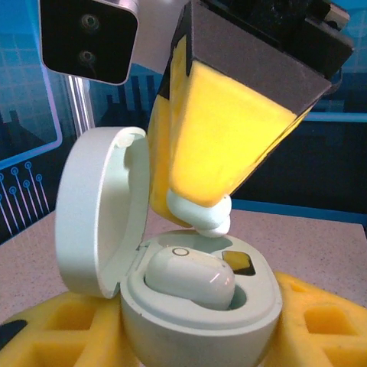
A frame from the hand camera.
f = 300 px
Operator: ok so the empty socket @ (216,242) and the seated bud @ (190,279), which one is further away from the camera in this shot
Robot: the empty socket
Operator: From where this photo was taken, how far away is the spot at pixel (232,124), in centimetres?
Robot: 8.3 centimetres
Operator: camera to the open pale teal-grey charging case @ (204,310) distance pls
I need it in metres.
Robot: 0.059 metres
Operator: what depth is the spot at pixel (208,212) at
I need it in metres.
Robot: 0.089 metres
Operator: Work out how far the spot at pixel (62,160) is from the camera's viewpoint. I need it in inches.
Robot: 31.3 inches
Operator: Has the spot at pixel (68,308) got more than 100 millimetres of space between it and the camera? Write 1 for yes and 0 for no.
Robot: 0
